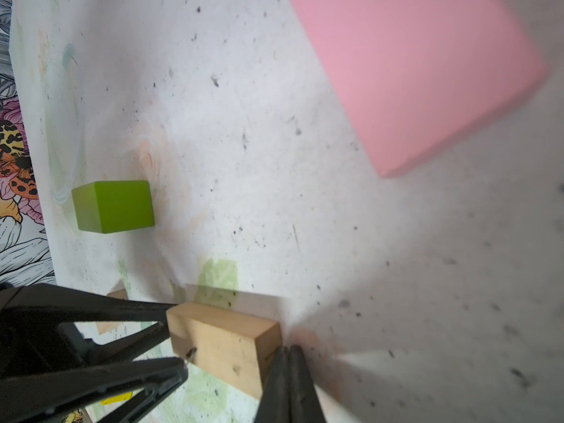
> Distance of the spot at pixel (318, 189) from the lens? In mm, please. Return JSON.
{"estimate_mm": 79}
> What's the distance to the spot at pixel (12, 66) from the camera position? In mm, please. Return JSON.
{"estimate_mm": 487}
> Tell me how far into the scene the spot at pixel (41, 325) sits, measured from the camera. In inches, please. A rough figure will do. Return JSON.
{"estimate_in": 5}
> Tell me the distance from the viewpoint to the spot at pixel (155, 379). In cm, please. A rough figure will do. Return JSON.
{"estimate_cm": 11}
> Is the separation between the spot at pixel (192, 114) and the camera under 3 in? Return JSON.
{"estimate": false}
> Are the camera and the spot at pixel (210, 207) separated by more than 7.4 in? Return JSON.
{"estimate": false}
